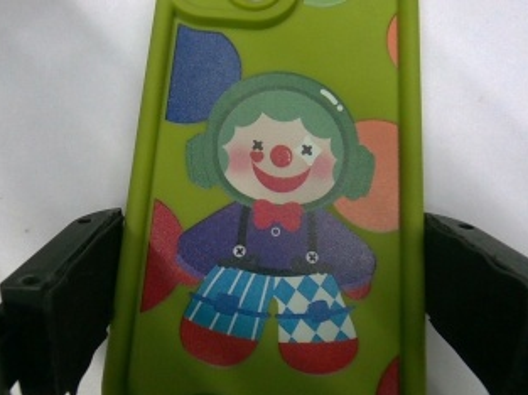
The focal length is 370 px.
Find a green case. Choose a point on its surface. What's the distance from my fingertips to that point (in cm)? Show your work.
Where the fingertips would meet: at (260, 230), depth ≈ 11.2 cm
Green case: at (269, 311), depth ≈ 7.9 cm
Forward = object depth - fingertip depth = 7.9 - 11.2 = -3.3 cm
Right of the fingertips ≈ -0.1 cm
Down from the fingertips ≈ 1.5 cm
Distance = √(forward² + right² + down²) = √((-3.3)² + (-0.1)² + 1.5²) = 3.6 cm
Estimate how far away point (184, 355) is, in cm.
7.8
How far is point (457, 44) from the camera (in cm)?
11.4
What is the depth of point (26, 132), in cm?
10.9
